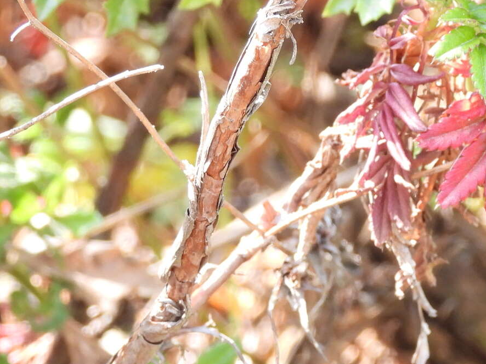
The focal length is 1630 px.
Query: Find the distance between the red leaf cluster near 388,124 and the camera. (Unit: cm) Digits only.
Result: 40.5
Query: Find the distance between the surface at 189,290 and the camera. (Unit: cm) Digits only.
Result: 42.3
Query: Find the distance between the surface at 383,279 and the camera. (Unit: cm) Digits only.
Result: 68.3
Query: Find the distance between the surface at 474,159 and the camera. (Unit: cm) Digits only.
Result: 40.7
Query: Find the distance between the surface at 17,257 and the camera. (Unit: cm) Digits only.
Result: 62.1
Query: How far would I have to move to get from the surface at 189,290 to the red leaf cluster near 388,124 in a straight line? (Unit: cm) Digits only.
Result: 6.9
